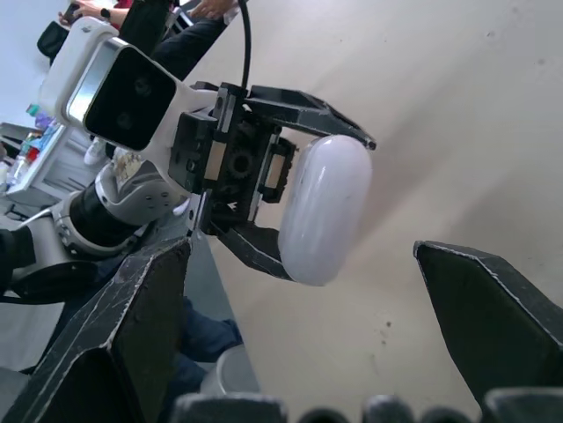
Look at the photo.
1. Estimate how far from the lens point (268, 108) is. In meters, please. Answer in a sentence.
From the viewpoint of this photo, point (268, 108) is 0.159 m away.
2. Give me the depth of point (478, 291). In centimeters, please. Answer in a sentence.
The distance from the camera to point (478, 291) is 7.5 cm.
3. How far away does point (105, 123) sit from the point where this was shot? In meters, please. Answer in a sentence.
Point (105, 123) lies at roughly 0.151 m from the camera.
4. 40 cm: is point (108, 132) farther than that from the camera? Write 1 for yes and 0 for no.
0
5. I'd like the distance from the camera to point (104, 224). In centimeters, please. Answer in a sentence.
The camera is separated from point (104, 224) by 28.2 cm.
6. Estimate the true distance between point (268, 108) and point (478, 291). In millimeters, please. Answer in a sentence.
From point (268, 108) to point (478, 291) it is 117 mm.
